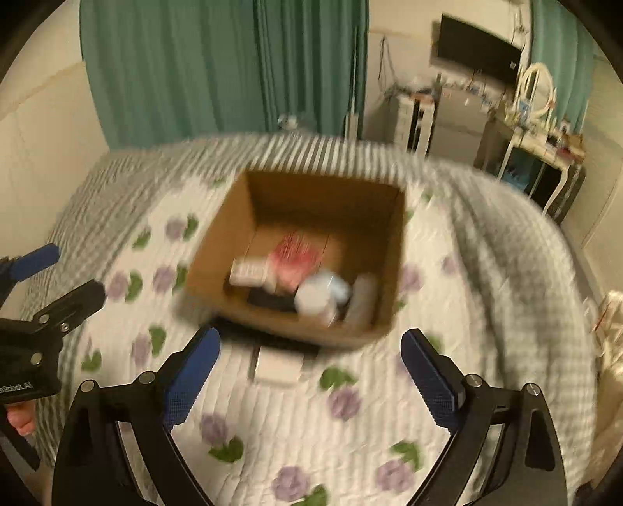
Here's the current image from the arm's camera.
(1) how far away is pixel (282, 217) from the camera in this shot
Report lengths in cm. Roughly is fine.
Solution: ~39 cm.
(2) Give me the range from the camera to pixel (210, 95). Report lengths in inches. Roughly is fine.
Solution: ~45 in.
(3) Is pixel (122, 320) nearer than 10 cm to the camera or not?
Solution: No.
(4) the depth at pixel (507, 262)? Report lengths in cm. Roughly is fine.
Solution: ~27 cm.
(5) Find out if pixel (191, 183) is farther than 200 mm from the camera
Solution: Yes.
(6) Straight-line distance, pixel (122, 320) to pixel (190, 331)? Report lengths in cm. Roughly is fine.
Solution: ~12 cm.
